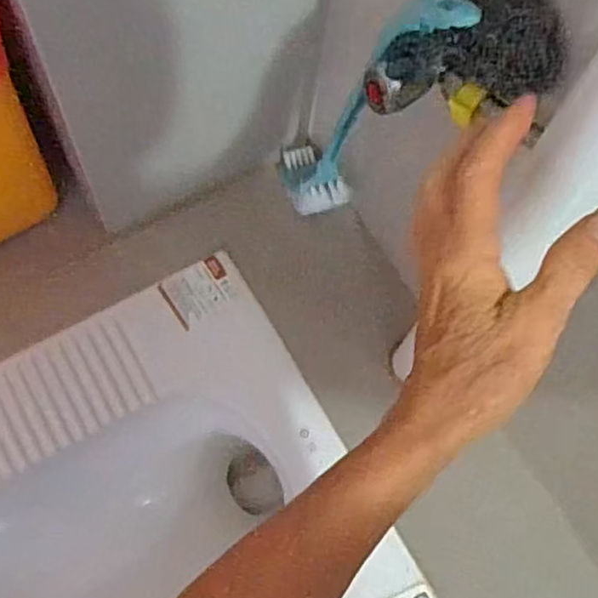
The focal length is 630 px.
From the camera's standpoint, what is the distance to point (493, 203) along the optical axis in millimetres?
284

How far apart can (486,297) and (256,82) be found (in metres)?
0.43

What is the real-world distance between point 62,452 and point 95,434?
37 millimetres

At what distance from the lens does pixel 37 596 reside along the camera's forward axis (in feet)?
1.97

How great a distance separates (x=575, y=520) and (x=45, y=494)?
517 mm

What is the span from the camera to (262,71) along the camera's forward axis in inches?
24.51

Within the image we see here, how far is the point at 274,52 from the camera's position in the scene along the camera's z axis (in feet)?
2.00

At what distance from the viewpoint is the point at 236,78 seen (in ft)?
2.03

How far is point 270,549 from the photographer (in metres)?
0.28

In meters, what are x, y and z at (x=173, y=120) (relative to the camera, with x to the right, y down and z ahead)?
(-0.122, -0.164, 0.622)

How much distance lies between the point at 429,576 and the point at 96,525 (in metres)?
0.34

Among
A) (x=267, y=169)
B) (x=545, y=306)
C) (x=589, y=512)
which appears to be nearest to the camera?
(x=545, y=306)

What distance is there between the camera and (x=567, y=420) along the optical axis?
0.62m

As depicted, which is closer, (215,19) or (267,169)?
(215,19)

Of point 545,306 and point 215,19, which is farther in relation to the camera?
point 215,19

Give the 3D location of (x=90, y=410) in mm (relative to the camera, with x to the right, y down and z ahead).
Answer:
(-213, 115, 614)

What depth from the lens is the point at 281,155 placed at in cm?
72.5

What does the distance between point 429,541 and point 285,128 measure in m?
0.45

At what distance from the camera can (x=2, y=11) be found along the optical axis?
0.47 m

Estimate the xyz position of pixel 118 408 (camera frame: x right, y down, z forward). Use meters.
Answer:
(-0.185, 0.114, 0.618)

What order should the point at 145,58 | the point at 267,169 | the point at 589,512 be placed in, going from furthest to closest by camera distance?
the point at 267,169 > the point at 589,512 > the point at 145,58

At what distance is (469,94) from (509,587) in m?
0.44

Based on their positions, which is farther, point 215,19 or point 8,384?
point 8,384
